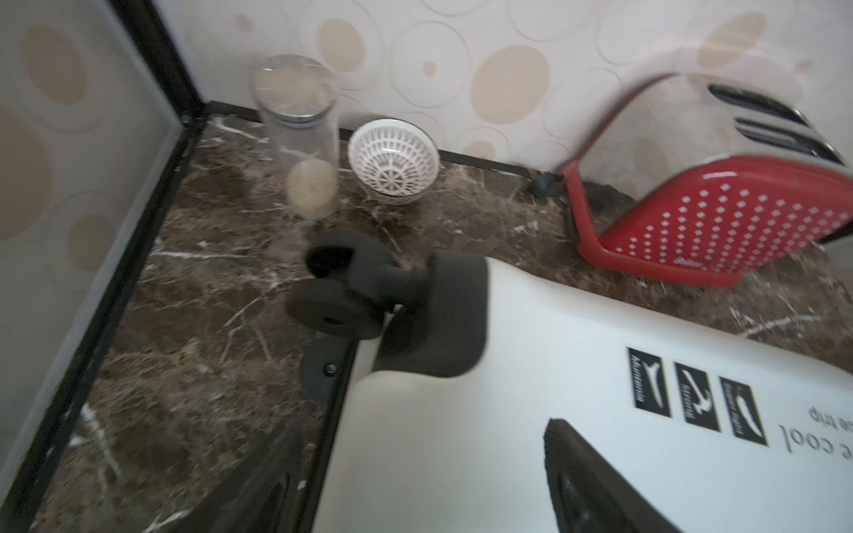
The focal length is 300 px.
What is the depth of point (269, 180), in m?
0.38
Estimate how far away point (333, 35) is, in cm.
35.8
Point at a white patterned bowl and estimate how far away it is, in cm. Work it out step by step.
Pixel: (392, 154)
Edge pixels: (358, 180), (430, 138)
Size in the image = sqrt((430 - 358)^2 + (180 - 138)^2) = 83 px
Real size: about 10.7 cm
Distance from the camera = focal length * real size / size in the image = 300 * 10.7 / 83 = 38.7 cm
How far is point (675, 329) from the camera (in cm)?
16.4
